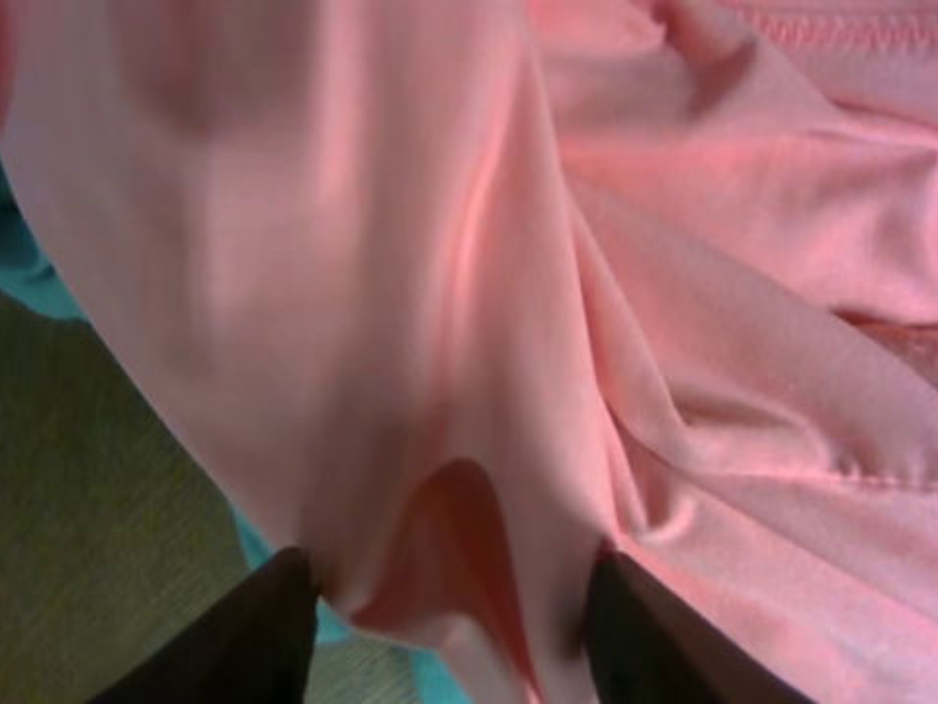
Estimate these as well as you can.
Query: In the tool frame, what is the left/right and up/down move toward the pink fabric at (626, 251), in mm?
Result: Shift 27 millimeters to the right and 45 millimeters up.
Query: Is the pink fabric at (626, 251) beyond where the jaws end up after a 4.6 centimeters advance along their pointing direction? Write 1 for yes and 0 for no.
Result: 0
